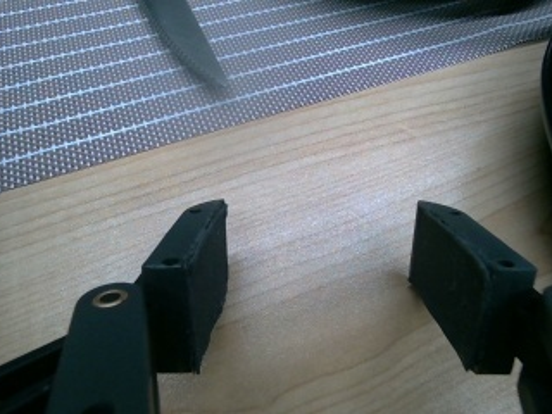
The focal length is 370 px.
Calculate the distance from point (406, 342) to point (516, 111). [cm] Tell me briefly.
As the crow flies, point (406, 342) to point (516, 111) is 10.4 centimetres.

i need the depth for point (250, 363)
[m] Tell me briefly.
Measured from the camera, point (250, 363) is 0.095 metres away.

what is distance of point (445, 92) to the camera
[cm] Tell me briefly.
The distance between the lens and point (445, 92) is 14.8 centimetres.

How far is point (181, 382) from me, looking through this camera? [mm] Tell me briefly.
Relative to the camera, point (181, 382) sits at a depth of 93 millimetres.

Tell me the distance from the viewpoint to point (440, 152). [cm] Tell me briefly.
From the viewpoint of this photo, point (440, 152) is 13.1 centimetres away.

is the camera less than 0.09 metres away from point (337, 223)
no

